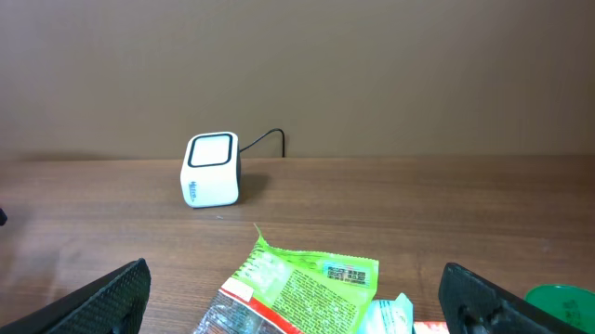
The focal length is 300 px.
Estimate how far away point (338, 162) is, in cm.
60.6
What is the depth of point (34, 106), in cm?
69.2
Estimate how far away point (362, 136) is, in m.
0.60
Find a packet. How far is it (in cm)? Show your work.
Position in the image: (296, 291)
Edges: (226, 281), (376, 281)
Apparent size = 376 - 226 = 150 px
Real size ≈ 13.1 cm
Distance from the camera = focal length * real size / apparent size = 300 * 13.1 / 150 = 26.2 cm
